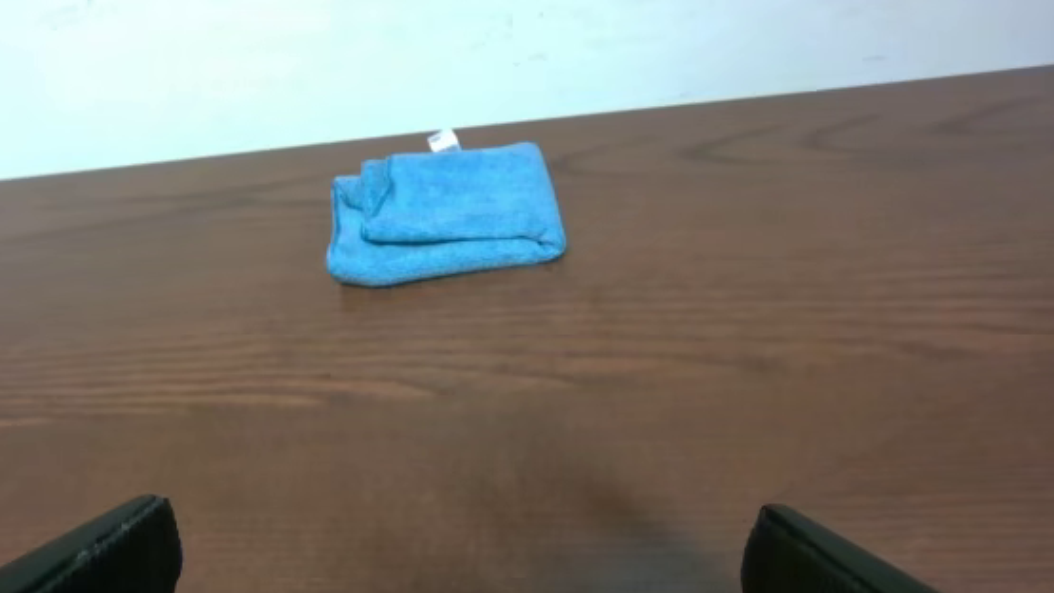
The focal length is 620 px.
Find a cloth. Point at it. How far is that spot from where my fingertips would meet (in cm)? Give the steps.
Where the fingertips would meet: at (450, 530), depth ~ 9.5 cm
Cloth: at (441, 213), depth ~ 42.1 cm
Forward = object depth - fingertip depth = 42.1 - 9.5 = 32.6 cm
Right of the fingertips ~ -0.9 cm
Down from the fingertips ~ -10.0 cm
Total distance = sqrt(forward**2 + right**2 + down**2) = sqrt(32.6**2 + (-0.9)**2 + (-10.0)**2) = 34.1 cm
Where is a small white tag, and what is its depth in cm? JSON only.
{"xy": [441, 139], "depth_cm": 49.9}
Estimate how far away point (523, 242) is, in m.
0.407
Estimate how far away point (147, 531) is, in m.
0.087
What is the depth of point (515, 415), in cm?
31.1
